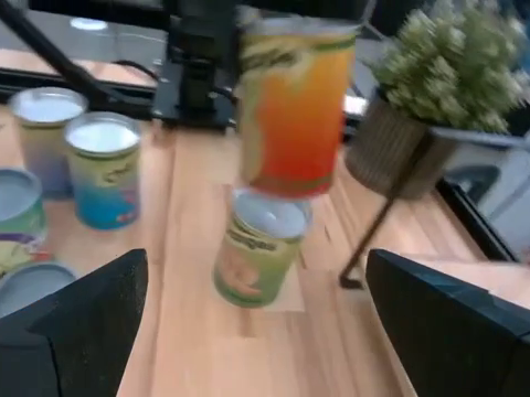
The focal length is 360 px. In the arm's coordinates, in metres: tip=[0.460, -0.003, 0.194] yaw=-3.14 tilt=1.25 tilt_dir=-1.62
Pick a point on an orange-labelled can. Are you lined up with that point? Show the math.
Orange-labelled can: at (293, 105)
Spot straight below the gripper: below the image
Offset right in the image ≈ 0.023 m
Offset up in the image ≈ 0.111 m
Image right, in the arm's axes = (cos(yaw), sin(yaw)) = (cos(-3.14), sin(-3.14)) = (-1.000, -0.002)
Image up, in the arm's axes = (-sin(yaw), cos(yaw)) = (0.002, -1.000)
Move = offset right × image right + offset up × image up = 0.023 × (-1.000, -0.002) + 0.111 × (0.002, -1.000) = (-0.023, -0.111) m
Goal = tip + move = (0.460, -0.003) + (-0.023, -0.111) = (0.437, -0.114) m
Distance to move = √((-0.023)² + (-0.111)²) = 0.113 m
Lined up (within 0.02 m)? 0.113 ≥ 0.02, so no
